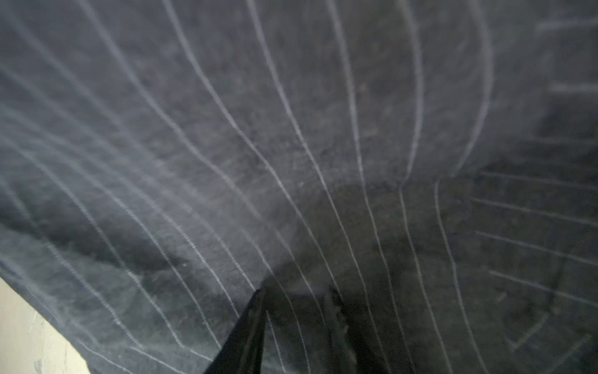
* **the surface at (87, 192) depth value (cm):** 7.2
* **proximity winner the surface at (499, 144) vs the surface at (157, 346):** surface at (499, 144)
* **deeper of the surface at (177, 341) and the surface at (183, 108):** surface at (177, 341)
